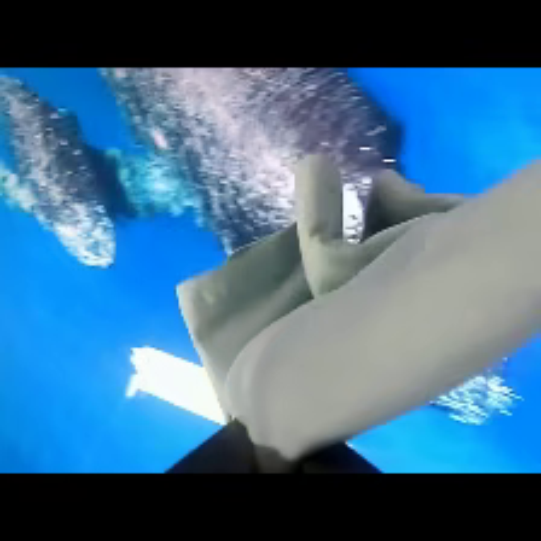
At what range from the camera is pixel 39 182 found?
21.65 inches

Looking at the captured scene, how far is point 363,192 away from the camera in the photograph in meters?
0.406

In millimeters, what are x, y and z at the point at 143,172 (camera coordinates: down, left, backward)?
(-117, 83, -497)

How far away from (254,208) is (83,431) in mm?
249

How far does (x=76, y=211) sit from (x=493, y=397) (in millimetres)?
390

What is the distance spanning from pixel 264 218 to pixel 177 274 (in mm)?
90

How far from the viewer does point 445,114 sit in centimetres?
39.0

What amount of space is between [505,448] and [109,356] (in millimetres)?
321

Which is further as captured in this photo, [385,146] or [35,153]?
[35,153]

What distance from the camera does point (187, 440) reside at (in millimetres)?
453

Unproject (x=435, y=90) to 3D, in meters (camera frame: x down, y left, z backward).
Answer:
(-0.151, -0.142, -0.394)

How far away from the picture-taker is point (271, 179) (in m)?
0.440

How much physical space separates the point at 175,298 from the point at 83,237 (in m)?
0.119

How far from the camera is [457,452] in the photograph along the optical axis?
372 mm

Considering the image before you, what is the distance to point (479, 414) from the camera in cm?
36.9

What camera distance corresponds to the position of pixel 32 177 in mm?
554

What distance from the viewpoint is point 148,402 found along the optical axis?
1.551 ft

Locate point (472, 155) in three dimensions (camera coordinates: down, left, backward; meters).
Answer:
(-0.101, -0.162, -0.381)

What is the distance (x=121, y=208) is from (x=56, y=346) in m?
0.144
